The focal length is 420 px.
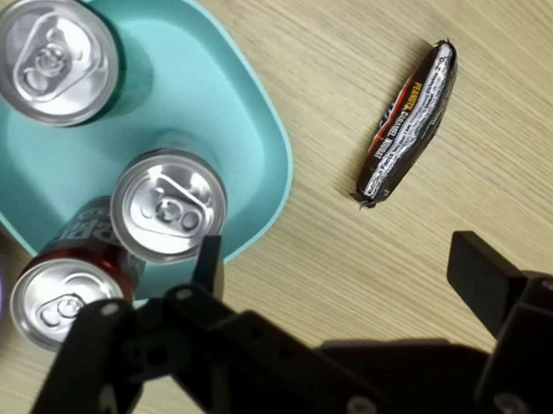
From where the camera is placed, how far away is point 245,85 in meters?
0.28

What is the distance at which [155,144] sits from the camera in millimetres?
289

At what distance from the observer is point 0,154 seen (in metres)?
0.27

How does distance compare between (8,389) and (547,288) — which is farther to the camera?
(8,389)

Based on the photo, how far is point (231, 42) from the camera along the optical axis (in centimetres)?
25.3

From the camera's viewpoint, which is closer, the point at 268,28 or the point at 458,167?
the point at 268,28

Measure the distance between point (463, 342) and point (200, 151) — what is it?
0.28m

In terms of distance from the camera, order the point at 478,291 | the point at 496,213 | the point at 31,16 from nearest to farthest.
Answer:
the point at 478,291 → the point at 31,16 → the point at 496,213

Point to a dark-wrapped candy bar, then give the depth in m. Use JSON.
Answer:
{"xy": [406, 124], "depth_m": 0.295}

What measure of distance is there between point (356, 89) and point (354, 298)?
0.17 metres

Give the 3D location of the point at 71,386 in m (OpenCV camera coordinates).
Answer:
(-0.041, 0.036, 0.082)

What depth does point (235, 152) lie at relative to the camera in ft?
0.99

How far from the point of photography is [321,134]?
1.017 feet

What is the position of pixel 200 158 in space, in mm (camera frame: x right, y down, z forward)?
(-36, -23, 197)

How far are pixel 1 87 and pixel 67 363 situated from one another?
0.447ft

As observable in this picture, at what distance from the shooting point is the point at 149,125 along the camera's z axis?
0.29m

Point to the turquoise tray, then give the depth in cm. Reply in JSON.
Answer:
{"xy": [184, 69], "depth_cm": 28.0}

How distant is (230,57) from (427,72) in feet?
0.43

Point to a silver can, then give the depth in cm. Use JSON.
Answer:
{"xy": [167, 207], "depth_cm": 19.5}

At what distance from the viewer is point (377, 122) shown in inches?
12.37
